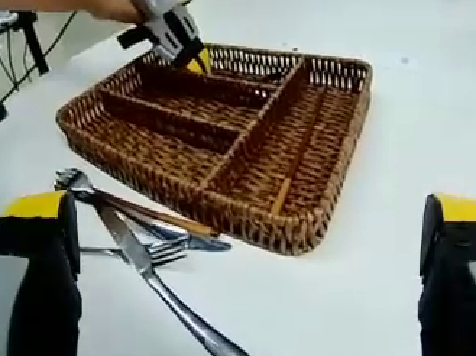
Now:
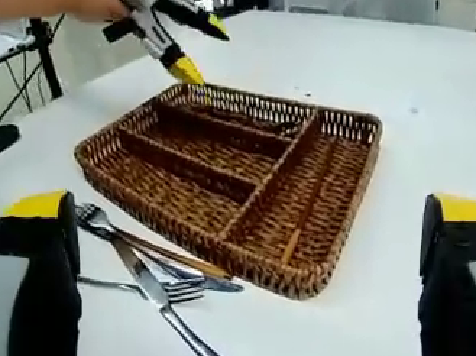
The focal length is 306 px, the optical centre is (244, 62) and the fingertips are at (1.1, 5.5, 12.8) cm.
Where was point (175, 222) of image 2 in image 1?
[155, 175]
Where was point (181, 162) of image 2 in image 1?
[163, 117]
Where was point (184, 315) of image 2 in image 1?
[168, 280]
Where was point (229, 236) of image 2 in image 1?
[212, 186]
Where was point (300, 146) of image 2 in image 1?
[286, 94]
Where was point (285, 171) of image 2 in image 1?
[272, 120]
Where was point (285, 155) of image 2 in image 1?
[271, 101]
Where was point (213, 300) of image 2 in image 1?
[198, 260]
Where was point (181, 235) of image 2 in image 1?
[164, 192]
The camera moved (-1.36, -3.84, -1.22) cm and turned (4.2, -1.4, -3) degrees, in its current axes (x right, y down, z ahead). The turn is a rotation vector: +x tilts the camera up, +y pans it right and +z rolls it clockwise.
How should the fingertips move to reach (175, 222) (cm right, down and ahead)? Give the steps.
In image 1: (155, 175)
Lens distortion: too large to triangulate
Depth by eye ≈ 26.2 cm
Right of the camera ≈ -6.7 cm
Down from the camera ≈ 15.5 cm
Offset = (right, down, depth) - fingertips = (-6.7, 15.5, 26.2) - (1.1, 5.5, 12.8) = (-7.8, 10.0, 13.4) cm
Between the fingers? no
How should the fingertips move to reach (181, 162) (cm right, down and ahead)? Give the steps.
In image 1: (163, 117)
Lens distortion: too large to triangulate
Depth by eye ≈ 36.4 cm
Right of the camera ≈ -7.9 cm
Down from the camera ≈ 12.7 cm
Offset = (right, down, depth) - fingertips = (-7.9, 12.7, 36.4) - (1.1, 5.5, 12.8) = (-9.0, 7.2, 23.6) cm
Between the fingers? no
